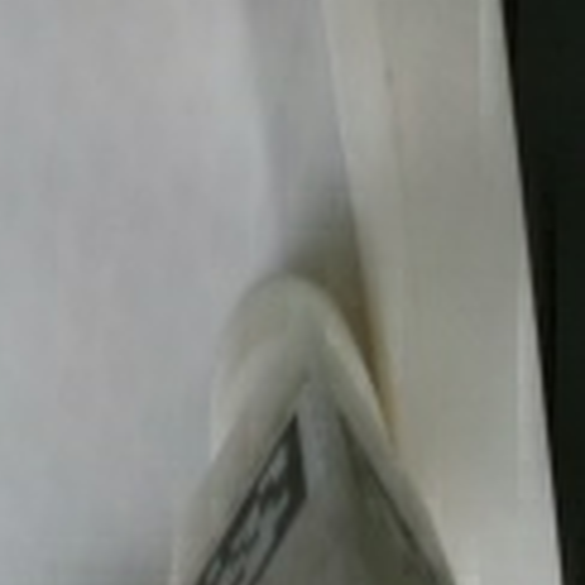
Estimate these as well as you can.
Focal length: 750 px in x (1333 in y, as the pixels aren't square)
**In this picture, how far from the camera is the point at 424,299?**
Relative to the camera, the point at 424,299 sits at a depth of 0.138 metres.

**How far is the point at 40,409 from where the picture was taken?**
In this image, the depth of the point at 40,409 is roughly 0.162 metres.

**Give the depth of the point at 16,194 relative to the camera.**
The point at 16,194 appears at a camera distance of 0.156 metres.

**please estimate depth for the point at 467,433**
From the viewpoint of this photo, the point at 467,433 is 0.142 metres away.

